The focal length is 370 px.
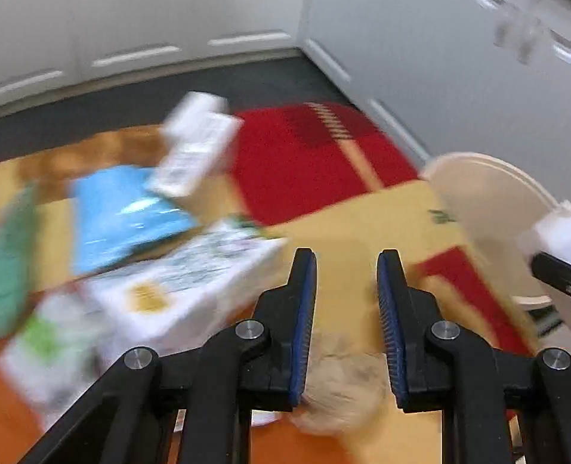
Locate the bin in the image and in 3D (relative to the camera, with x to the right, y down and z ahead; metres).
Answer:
[482, 202], at (0.332, -0.043, 0.559)

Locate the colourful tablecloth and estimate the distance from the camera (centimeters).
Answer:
[315, 154], 36.5 centimeters

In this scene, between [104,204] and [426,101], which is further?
[426,101]

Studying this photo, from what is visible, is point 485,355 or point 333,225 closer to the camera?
point 485,355

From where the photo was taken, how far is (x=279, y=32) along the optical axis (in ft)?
4.41

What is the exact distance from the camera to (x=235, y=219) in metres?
0.26

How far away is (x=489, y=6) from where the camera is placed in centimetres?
60.9

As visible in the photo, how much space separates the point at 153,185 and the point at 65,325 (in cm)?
11.7

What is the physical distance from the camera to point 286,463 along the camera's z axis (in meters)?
0.20

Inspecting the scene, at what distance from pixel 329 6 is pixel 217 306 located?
1281 mm

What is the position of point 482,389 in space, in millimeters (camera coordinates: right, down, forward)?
(34, 30, 55)

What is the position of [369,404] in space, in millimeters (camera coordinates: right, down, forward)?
(51, 119, 227)

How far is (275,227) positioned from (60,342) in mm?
193

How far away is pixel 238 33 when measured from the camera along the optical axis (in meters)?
1.28

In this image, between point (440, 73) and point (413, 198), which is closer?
point (413, 198)

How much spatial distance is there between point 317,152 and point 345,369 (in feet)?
0.71

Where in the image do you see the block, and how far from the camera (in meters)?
[568, 244], 0.192 meters

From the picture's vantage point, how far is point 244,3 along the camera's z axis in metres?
1.17

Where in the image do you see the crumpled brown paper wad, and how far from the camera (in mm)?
(345, 384), 234 mm

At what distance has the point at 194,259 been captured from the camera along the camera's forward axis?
0.737 ft

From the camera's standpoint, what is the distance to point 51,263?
0.855ft
